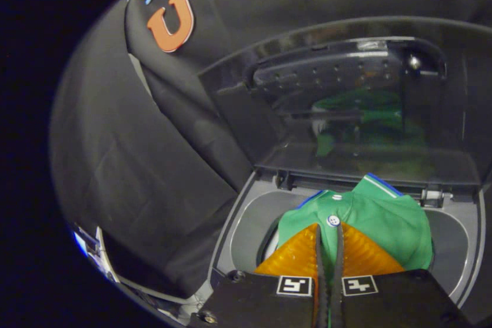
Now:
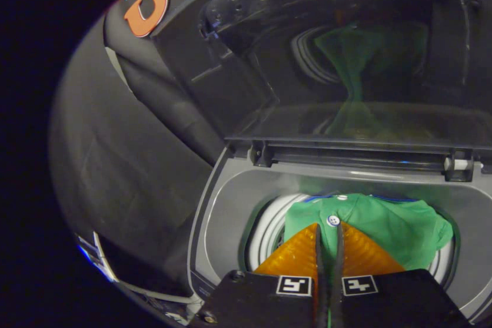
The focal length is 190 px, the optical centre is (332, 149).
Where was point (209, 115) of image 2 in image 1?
[242, 145]
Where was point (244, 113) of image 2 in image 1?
[273, 148]
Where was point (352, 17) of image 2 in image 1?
[353, 91]
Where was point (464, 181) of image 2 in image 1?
[436, 207]
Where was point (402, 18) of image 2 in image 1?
[388, 91]
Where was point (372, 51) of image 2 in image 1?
[367, 114]
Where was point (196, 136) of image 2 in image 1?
[215, 153]
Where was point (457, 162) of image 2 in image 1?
[430, 193]
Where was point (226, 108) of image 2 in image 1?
[258, 142]
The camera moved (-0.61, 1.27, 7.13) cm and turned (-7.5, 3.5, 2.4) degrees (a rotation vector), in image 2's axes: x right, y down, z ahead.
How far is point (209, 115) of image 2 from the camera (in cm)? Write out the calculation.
In image 1: (242, 145)
Lens distortion: too large to triangulate
Estimated depth ≈ 20.7 cm
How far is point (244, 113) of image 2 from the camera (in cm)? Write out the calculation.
In image 1: (273, 148)
Lens distortion: too large to triangulate
Estimated depth ≈ 19.7 cm
